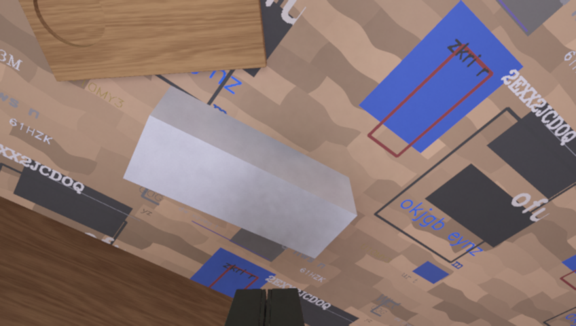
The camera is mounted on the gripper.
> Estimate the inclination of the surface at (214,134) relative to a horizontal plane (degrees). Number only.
90
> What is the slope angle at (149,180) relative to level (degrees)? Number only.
0
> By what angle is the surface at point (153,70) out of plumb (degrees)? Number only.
90
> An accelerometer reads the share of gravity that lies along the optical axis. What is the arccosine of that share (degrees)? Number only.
35
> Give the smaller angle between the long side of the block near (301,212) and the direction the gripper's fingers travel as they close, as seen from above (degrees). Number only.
33
